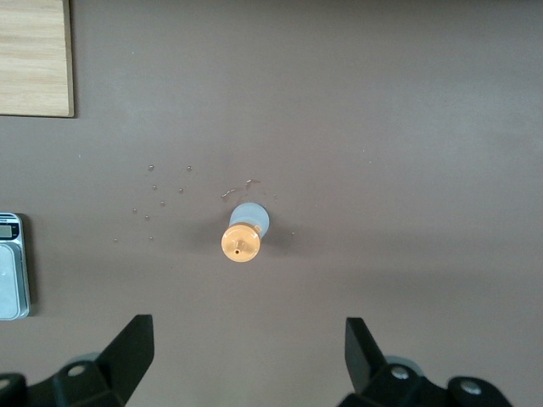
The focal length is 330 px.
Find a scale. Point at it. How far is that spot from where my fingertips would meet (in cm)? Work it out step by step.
Where the fingertips would meet: at (252, 324), depth ≈ 16.4 cm
Scale: at (13, 279), depth ≈ 59.4 cm
Forward = object depth - fingertip depth = 59.4 - 16.4 = 43.0 cm
Right of the fingertips ≈ -46.4 cm
Down from the fingertips ≈ 7.7 cm
Distance = √(forward² + right² + down²) = √(43.0² + (-46.4)² + 7.7²) = 63.7 cm
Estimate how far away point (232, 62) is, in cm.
56.8
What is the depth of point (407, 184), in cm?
59.6
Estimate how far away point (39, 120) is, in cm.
58.6
